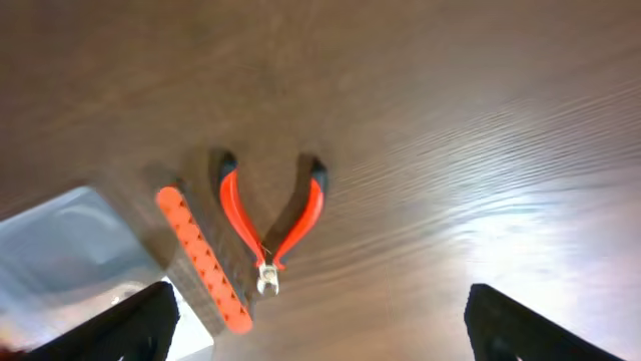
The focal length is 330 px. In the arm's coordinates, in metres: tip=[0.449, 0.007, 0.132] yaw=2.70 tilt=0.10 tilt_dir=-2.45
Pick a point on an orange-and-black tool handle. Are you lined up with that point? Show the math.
Orange-and-black tool handle: pixel (318, 181)
Where the gripper would land: (310, 166)
Gap right in the image ~ 0.006 m
Gap up in the image ~ -0.007 m
Image right, in the arm's axes = (cos(yaw), sin(yaw)) = (cos(2.70), sin(2.70)) = (-0.904, 0.427)
Image up, in the arm's axes = (-sin(yaw), cos(yaw)) = (-0.427, -0.904)
Move = gap right * image right + gap up * image up = 0.006 * (-0.904, 0.427) + (-0.007) * (-0.427, -0.904) = (-0.002, 0.009) m
Target = tip + move = (0.449, 0.007) + (-0.002, 0.009) = (0.447, 0.016) m
Distance to move = sqrt((-0.002)**2 + 0.009**2) = 0.009 m
Lined up (within 0.02 m)? 0.009 < 0.02, so yes
